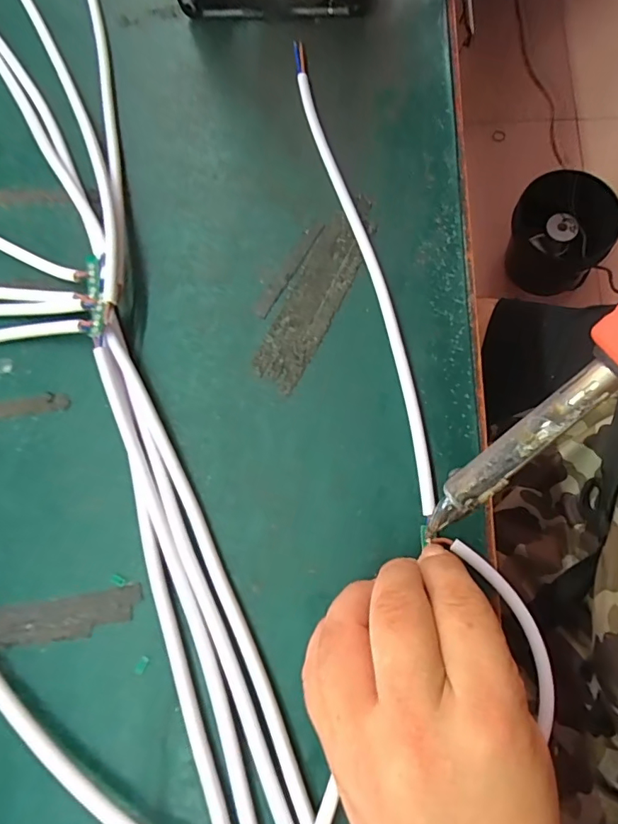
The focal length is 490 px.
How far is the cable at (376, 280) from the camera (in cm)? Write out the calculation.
Endpoints: (299, 43), (436, 506)
Actual span ~ 26.7 cm
Span in pixels = sqrt((436 - 299)**2 + (506 - 43)**2) = 483 px
Distance from the camera = focal length * actual span / span in pixels = 490 * 26.7 / 483 = 27.1 cm
